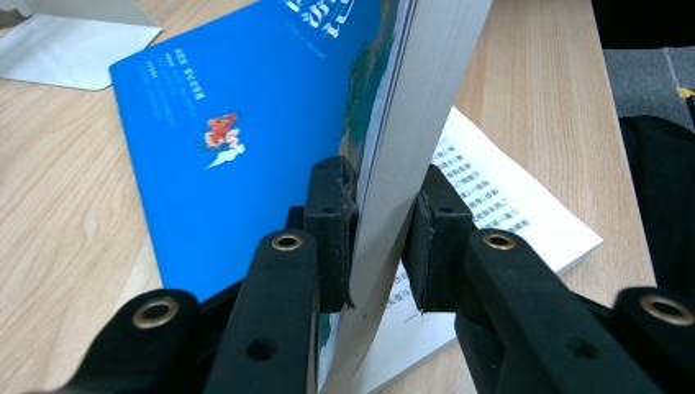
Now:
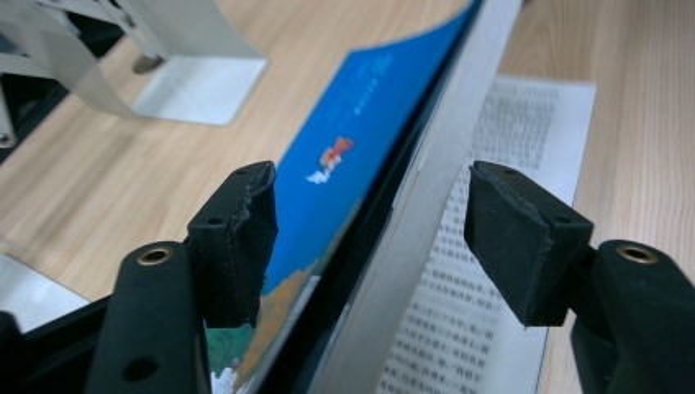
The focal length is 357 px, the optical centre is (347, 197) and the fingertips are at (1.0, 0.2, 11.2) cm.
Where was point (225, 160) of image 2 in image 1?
[95, 127]
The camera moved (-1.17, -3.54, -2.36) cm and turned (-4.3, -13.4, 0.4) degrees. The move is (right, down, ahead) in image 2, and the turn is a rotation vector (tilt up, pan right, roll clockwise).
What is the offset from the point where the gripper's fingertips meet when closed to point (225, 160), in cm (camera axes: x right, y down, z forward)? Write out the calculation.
In image 1: (95, 127)
Lens distortion: small
With the camera's turn undone = (95, 127) rotated by (4.3, 13.4, -0.4) degrees = (201, 110)
Parallax in y = 110 - 160 = -50 px
Pixels from centre = 110 - 197 = -87 px
Depth = (focal length * move down - pixels from centre * move ahead) / parallax = (357 * (-3.54) - (-87) * (-2.36)) / (-50) = (-1263.78 - 205.32) / (-50) = -1469.1 / (-50) = 29.4 cm
Right of the camera = (x - centre x) * depth / focal length = (225 - 347) * 29.4 / 357 = -10.0 cm
Down from the camera = (y - centre y) * depth / focal length = (160 - 197) * 29.4 / 357 = -3.0 cm
From the fingertips = (right, down, depth) - fingertips = (-10.0, -3.0, 29.4) - (1.0, 0.2, 11.2) = (-11.0, -3.2, 18.2) cm
Would closing now pinch that exact spot? no
